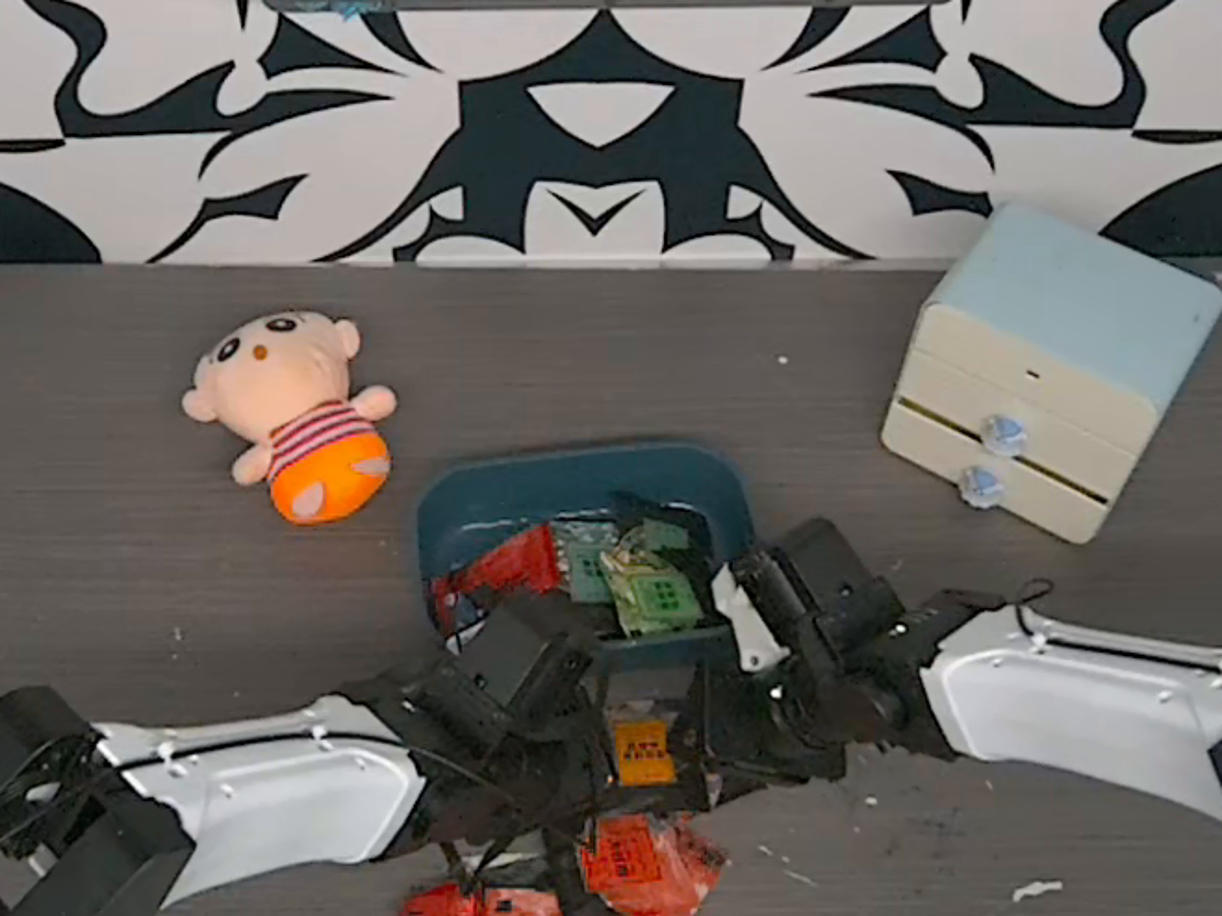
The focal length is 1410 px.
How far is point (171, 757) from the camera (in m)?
0.522
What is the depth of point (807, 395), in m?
1.135
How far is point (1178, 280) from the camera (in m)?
1.001
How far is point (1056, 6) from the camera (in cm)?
107.2
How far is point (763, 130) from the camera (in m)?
1.161
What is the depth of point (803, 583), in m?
0.752
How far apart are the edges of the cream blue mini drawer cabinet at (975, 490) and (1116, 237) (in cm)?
20.7
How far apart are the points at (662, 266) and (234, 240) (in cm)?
38.3
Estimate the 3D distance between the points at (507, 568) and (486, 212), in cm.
37.6
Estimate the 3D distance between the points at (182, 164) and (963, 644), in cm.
77.9
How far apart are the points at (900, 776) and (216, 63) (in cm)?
73.5
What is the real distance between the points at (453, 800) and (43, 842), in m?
0.208
